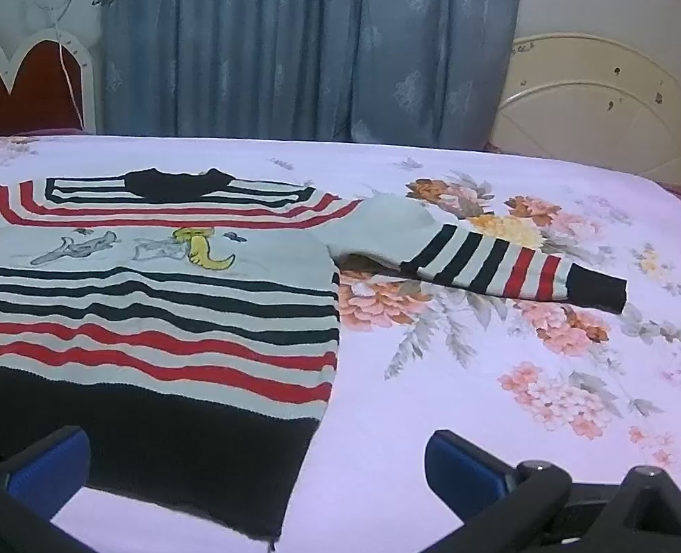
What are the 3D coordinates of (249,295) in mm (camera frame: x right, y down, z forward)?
(-83, 17, 473)

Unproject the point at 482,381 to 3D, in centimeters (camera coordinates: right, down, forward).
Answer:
(11.9, 8.4, 41.3)

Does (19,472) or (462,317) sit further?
(462,317)

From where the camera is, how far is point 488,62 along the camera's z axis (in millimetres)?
1800

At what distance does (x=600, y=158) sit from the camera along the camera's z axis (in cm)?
206.5

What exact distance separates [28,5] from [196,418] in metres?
2.081

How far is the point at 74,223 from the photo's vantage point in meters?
0.578

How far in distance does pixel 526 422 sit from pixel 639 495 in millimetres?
316

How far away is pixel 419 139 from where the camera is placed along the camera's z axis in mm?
1917

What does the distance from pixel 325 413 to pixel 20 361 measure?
24.0cm

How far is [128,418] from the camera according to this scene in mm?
319

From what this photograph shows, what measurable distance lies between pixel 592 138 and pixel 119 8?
1982mm

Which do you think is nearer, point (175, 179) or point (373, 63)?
point (175, 179)

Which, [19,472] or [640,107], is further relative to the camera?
[640,107]

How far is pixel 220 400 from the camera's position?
1.141 ft

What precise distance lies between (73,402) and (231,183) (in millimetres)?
467

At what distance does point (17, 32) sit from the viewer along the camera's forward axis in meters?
1.641

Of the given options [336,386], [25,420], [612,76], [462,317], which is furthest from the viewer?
[612,76]

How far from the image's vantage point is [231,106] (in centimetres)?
183.9

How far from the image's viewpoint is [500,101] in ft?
6.341

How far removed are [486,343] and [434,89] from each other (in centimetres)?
160.4

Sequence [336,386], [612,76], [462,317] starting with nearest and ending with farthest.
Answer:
[336,386]
[462,317]
[612,76]

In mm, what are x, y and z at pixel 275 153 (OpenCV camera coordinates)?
(-110, -215, 886)
